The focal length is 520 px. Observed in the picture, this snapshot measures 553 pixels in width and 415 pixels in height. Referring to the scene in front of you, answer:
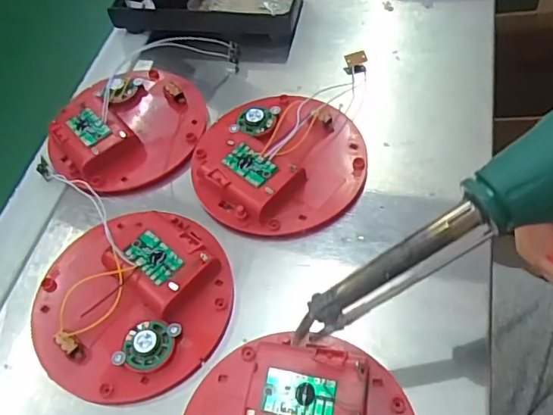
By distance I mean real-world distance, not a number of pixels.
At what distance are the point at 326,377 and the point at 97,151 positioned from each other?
23.3 cm

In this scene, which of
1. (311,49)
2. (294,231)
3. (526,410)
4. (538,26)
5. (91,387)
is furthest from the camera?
(538,26)

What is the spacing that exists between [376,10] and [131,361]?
357 mm

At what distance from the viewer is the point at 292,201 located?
1.149 ft

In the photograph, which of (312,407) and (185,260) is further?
(185,260)

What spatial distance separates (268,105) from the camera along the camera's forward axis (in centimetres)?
40.2

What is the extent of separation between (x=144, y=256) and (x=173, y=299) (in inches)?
1.35

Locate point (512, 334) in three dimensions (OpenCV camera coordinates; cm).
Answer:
(19.1, 10.2, 42.3)

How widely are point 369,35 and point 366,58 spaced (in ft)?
0.11

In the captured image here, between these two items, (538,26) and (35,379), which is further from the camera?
(538,26)

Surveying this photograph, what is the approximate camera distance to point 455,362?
0.38 metres

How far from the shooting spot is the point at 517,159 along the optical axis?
0.21m

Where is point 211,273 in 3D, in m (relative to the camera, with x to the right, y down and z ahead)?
(-0.040, 0.041, 0.320)

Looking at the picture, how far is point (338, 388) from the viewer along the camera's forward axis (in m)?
0.27

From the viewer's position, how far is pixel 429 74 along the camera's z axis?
1.372ft

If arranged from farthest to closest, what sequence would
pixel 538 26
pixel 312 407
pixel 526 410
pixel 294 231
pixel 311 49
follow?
1. pixel 538 26
2. pixel 311 49
3. pixel 526 410
4. pixel 294 231
5. pixel 312 407

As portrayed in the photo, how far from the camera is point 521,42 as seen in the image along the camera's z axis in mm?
1008

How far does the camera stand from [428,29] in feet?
1.46

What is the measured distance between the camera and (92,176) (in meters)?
0.38

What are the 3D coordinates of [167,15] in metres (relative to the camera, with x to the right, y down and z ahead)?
(-0.097, -0.171, 0.467)

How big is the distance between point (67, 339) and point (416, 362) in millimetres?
234

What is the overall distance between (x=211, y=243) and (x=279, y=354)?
0.10 m

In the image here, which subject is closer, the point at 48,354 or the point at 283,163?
the point at 48,354
